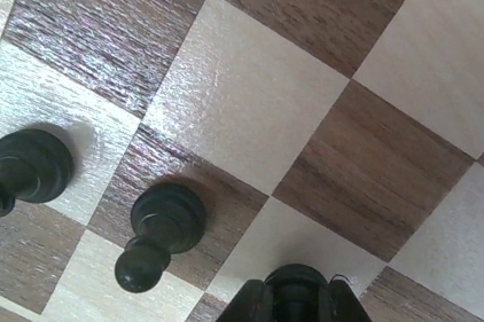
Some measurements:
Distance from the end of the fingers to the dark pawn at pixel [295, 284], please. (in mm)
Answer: 5
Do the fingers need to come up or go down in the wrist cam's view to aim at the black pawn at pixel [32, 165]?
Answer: up
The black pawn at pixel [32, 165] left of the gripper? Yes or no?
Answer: yes
